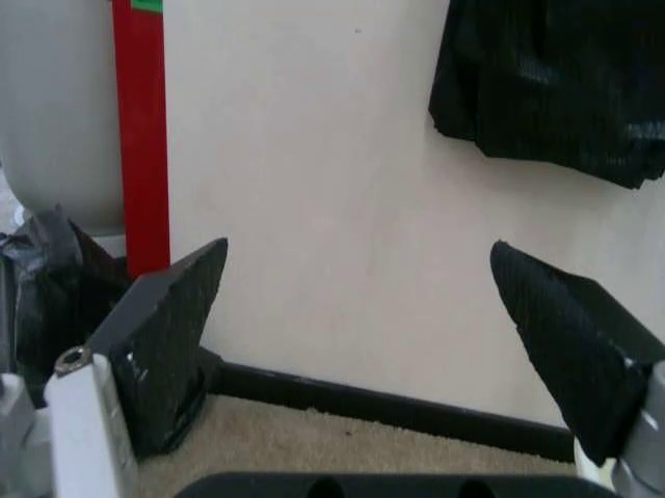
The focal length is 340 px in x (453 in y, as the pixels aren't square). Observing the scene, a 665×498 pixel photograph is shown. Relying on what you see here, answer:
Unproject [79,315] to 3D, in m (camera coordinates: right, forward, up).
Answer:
(-0.342, 0.451, -0.063)

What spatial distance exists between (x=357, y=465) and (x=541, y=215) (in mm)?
416

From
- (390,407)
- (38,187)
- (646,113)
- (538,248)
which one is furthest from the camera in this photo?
(38,187)

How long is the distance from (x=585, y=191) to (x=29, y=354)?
2.498 feet

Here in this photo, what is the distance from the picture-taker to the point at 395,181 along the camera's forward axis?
514 millimetres

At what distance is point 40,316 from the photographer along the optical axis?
409mm

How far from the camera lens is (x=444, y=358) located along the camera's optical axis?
592mm

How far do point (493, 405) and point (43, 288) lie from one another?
2.304 feet

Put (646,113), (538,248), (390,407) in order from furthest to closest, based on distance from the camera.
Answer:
1. (390,407)
2. (538,248)
3. (646,113)

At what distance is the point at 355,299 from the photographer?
0.57 metres

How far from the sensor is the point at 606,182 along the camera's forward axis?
1.628 ft

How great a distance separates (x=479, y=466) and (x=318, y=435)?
0.28 metres

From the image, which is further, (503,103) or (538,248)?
(538,248)

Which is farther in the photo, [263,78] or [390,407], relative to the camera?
[390,407]

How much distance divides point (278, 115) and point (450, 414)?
489mm

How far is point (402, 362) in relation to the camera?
23.58 inches

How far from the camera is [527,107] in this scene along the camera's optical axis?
0.43 m

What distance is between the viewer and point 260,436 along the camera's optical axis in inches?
22.62

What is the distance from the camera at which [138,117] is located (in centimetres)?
64.0

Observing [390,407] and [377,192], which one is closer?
[377,192]

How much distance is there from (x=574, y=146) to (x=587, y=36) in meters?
0.10

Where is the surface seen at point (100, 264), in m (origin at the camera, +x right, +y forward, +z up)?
(-0.347, 0.498, -0.012)

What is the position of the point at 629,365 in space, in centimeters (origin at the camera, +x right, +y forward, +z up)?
(6.5, 7.4, -1.8)
